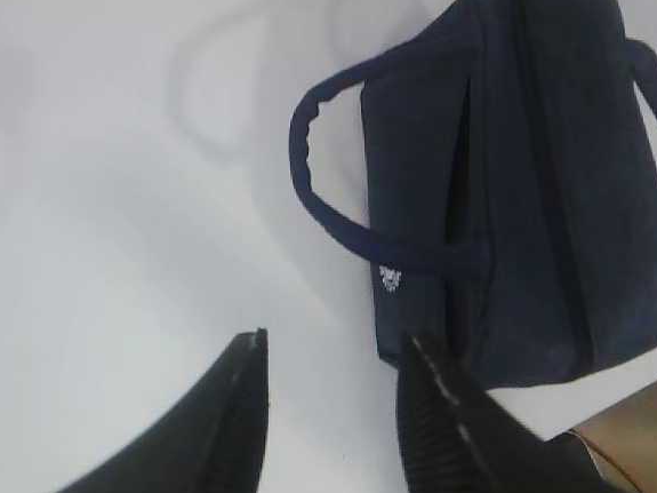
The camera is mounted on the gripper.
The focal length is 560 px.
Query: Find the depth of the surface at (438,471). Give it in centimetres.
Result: About 8.8 centimeters from the camera.
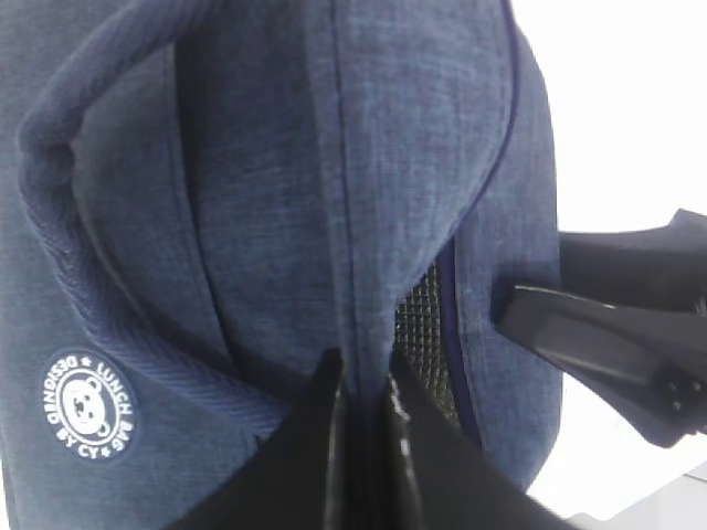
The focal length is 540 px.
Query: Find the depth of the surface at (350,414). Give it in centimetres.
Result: About 9.9 centimeters from the camera.
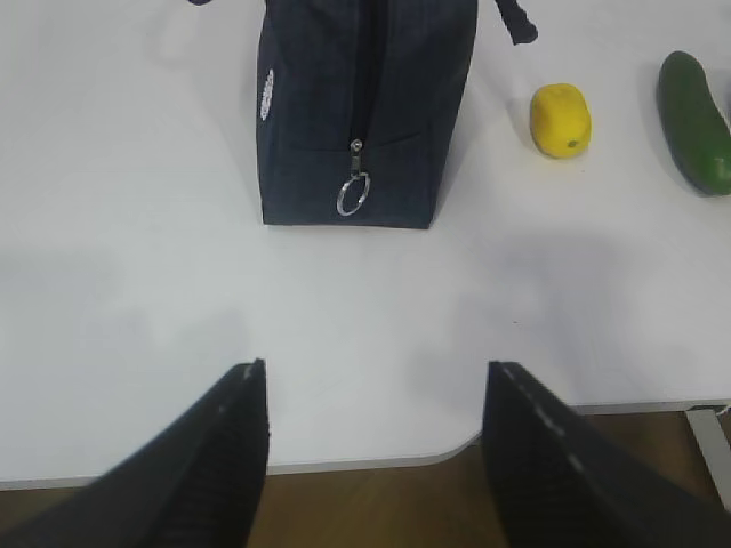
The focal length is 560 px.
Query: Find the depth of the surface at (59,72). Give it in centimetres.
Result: About 51.1 centimeters from the camera.
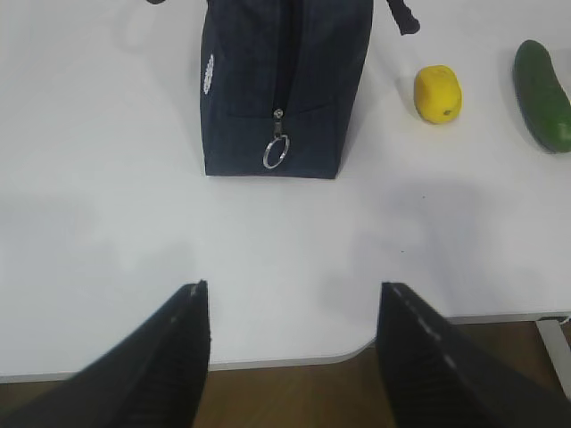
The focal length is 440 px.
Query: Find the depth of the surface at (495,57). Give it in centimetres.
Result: About 55.5 centimeters from the camera.
